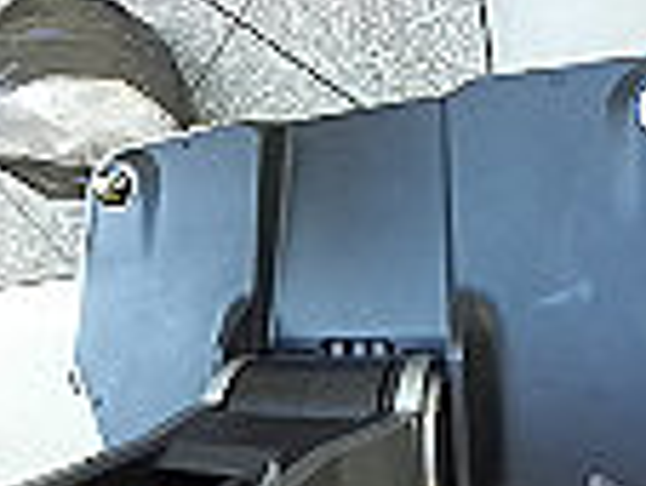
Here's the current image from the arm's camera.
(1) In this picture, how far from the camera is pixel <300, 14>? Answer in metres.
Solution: 0.84 m
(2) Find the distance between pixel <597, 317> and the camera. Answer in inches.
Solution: 15 in
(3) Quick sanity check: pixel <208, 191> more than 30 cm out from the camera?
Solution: Yes
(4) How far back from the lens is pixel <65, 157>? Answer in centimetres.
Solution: 80 cm
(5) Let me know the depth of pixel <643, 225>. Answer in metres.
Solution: 0.37 m
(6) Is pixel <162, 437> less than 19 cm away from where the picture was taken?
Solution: No
